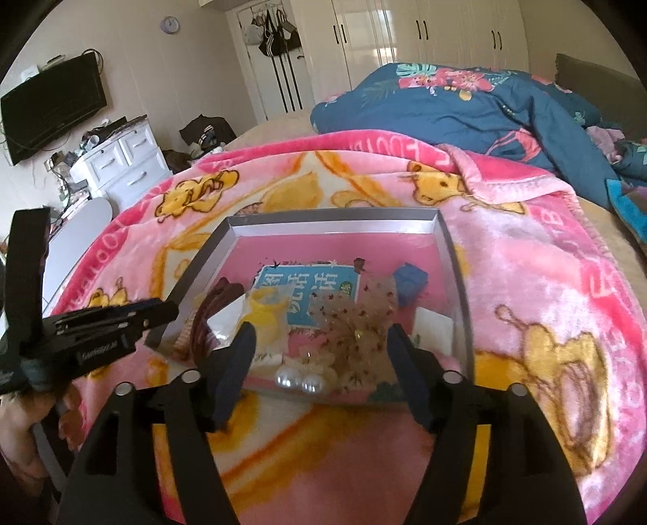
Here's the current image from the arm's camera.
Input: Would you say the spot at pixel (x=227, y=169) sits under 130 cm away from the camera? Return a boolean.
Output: True
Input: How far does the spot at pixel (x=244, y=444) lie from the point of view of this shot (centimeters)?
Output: 15.5 cm.
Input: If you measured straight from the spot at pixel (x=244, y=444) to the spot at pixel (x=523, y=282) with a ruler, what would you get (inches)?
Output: 12.4 in.
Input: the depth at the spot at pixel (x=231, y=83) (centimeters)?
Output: 225.0 cm.
